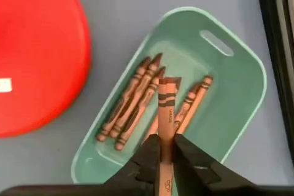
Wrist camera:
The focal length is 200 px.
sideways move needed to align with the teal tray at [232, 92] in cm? right 6.6 centimeters
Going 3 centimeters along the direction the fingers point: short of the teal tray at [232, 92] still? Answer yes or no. yes
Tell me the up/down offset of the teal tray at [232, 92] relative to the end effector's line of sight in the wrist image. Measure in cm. up 0.7 centimeters
